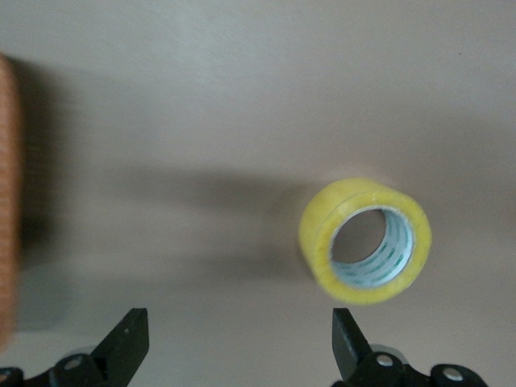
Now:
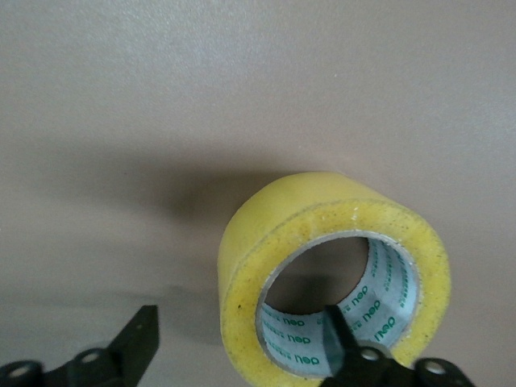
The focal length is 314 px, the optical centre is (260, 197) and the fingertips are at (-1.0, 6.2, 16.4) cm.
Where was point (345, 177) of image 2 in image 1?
[367, 179]
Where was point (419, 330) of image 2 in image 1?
[417, 259]
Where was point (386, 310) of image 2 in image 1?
[398, 252]
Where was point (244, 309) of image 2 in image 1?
[322, 249]
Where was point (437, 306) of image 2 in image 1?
[425, 241]
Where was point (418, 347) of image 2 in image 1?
[418, 268]
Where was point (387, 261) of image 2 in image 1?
[396, 224]
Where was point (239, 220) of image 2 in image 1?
[311, 208]
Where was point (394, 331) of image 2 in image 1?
[403, 262]
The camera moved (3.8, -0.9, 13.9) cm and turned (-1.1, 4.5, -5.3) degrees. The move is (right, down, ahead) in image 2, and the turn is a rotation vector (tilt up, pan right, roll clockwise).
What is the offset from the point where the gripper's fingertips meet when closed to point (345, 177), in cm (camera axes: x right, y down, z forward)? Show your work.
Match in image 1: (367, 179)
Lens distortion: small
With the camera's turn undone = (367, 179) rotated by (1.1, -4.5, 5.3) degrees = (342, 182)
Parallax in y = 182 − 177 = 5 px, too small to triangulate
Depth by eye ≈ 16.1 cm
Right of the camera = (x − centre x) × depth ÷ focal length = (345 − 260) × 16.1 ÷ 314 = 4.4 cm
Down from the camera = (y − centre y) × depth ÷ focal length = (177 − 197) × 16.1 ÷ 314 = -1.0 cm
Offset = (right, down, depth) − fingertips = (4.4, -1.0, 16.1) − (-1.0, 6.2, 16.4) = (5.4, -7.2, -0.3) cm
Between the fingers? no
